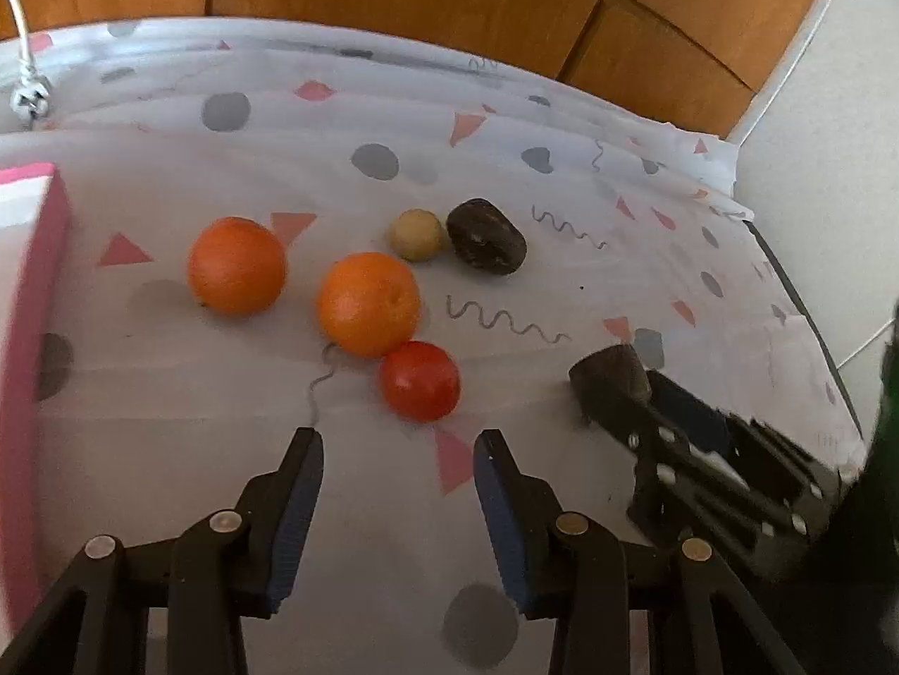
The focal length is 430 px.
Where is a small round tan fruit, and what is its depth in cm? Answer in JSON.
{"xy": [416, 235], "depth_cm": 20.6}
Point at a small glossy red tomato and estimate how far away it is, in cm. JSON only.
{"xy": [420, 381], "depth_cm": 14.9}
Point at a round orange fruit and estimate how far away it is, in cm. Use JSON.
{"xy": [369, 304], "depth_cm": 15.4}
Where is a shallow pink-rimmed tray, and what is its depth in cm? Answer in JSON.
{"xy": [41, 285], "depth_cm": 13.2}
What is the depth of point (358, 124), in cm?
25.7
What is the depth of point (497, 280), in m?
0.226
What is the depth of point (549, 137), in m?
0.307
